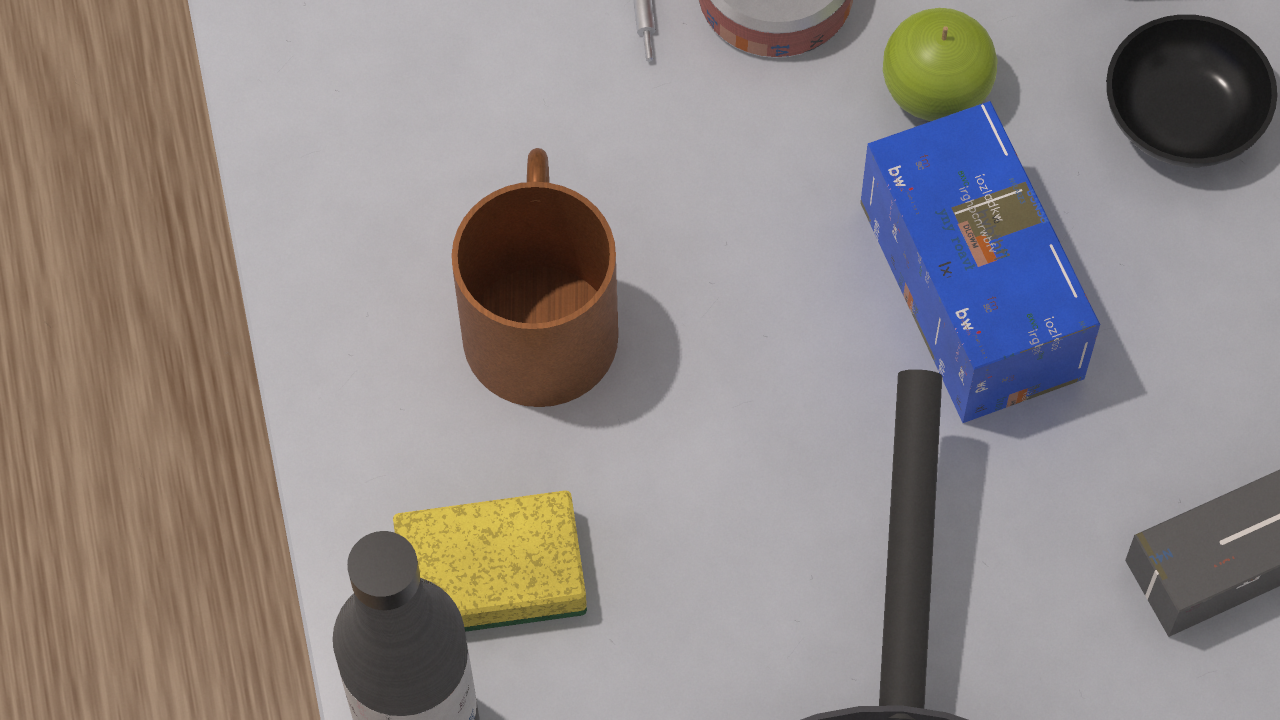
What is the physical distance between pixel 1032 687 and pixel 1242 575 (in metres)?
0.117

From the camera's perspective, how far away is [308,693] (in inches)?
96.91

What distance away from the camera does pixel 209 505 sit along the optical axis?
2526 millimetres

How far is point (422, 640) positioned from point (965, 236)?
37.4 centimetres

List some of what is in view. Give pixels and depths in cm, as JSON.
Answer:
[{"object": "mug", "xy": [536, 278], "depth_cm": 168.9}, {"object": "plug", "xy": [645, 24], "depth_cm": 174.5}]

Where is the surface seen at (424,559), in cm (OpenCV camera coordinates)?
(-10.7, 9.9, 160.0)

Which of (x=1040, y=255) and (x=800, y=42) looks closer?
(x=1040, y=255)

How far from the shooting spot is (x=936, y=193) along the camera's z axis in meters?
1.636

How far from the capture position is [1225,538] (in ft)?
5.219

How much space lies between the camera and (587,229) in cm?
162.8

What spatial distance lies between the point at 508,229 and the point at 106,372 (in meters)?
0.999

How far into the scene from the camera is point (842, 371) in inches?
65.75

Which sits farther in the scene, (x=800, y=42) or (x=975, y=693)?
(x=800, y=42)

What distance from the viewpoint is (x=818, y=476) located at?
164.6cm

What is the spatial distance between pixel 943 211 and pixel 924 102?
3.42 inches

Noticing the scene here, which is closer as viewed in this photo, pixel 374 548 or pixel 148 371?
pixel 374 548

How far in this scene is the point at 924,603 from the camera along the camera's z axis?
1.563m

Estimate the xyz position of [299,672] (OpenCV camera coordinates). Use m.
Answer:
(-0.260, 0.239, 2.469)
